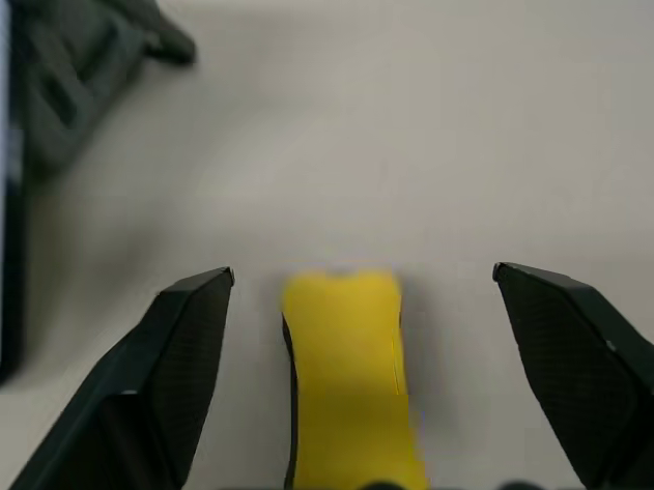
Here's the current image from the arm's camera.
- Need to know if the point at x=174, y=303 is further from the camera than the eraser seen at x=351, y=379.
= No
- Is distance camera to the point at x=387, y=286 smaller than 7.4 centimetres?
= No
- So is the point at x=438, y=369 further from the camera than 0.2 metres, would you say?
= No
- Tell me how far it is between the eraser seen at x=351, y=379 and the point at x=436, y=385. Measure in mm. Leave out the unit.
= 27
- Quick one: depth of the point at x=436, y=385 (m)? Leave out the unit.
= 0.115
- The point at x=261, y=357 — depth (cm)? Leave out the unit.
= 11.6
